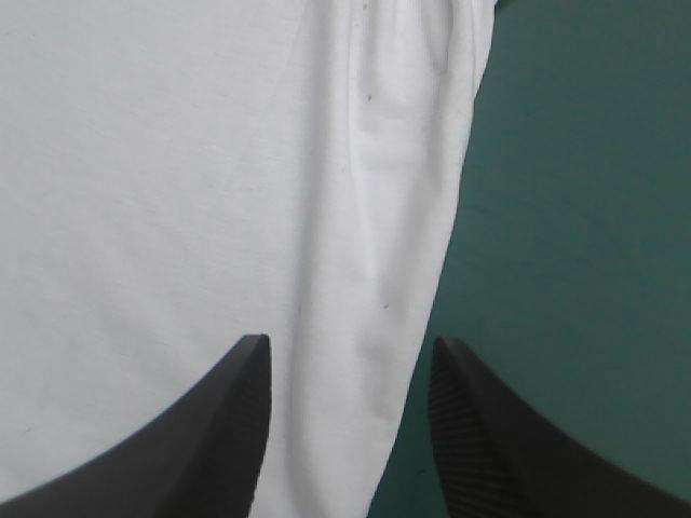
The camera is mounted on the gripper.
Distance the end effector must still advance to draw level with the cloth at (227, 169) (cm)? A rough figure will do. Around 17 cm forward.
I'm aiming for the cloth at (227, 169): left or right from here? It's left for the cloth at (227, 169).
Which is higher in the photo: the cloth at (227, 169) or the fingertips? In the photo, the cloth at (227, 169) appears higher than the fingertips.
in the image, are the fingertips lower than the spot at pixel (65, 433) No.
